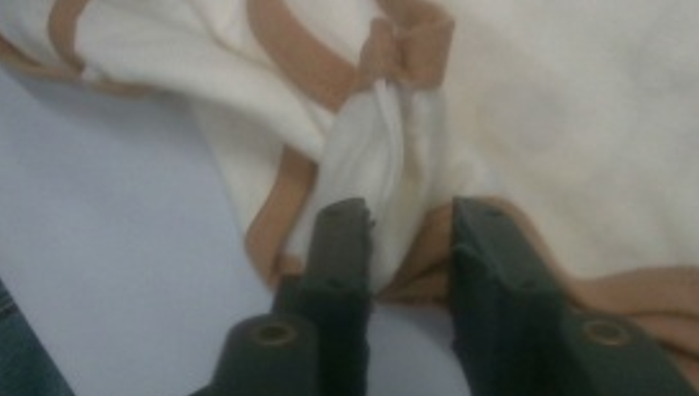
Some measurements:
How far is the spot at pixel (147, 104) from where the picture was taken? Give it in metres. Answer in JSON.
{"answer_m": 0.19}

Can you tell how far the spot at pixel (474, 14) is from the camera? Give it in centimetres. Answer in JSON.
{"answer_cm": 17}

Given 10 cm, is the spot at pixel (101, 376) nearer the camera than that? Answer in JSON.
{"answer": false}

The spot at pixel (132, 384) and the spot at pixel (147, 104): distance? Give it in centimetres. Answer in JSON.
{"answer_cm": 9}

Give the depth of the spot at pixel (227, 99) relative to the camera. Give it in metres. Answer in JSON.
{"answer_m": 0.16}

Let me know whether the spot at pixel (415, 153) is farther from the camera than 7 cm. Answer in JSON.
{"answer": true}

